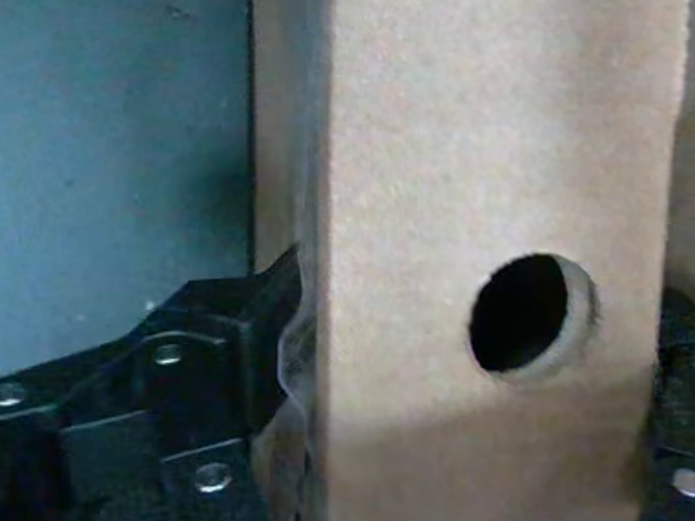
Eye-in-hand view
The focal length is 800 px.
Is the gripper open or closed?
The gripper is open, with its black fingers apart on either side of the cardboard.

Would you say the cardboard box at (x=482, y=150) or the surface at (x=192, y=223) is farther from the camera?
surface at (x=192, y=223)

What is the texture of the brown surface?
Plain, slightly grainy cardboard

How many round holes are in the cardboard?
One hole

